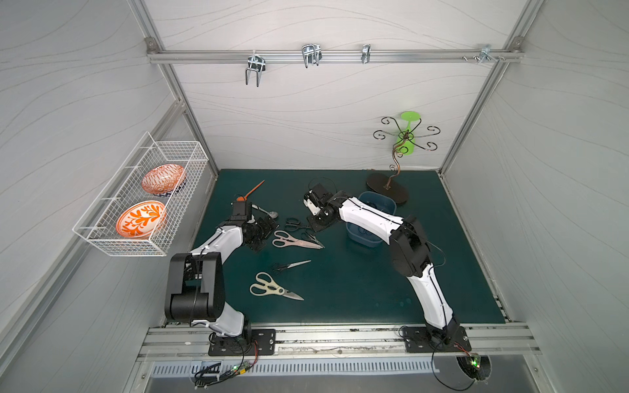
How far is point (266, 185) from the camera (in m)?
1.181
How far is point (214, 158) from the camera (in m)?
1.199
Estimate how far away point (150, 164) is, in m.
0.750
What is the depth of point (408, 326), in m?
0.779
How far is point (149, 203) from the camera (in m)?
0.642
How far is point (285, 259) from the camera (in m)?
0.960
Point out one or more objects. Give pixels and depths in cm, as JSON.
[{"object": "large black handled scissors", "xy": [295, 224], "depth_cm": 102.9}, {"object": "pink kitchen scissors", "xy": [282, 239], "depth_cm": 98.4}, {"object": "orange wooden spoon", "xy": [255, 188], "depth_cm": 116.2}, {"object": "copper hook stand rod", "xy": [406, 137], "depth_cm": 91.6}, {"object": "white wire basket", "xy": [142, 211], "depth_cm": 64.8}, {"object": "cream kitchen scissors", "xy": [267, 285], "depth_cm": 86.3}]
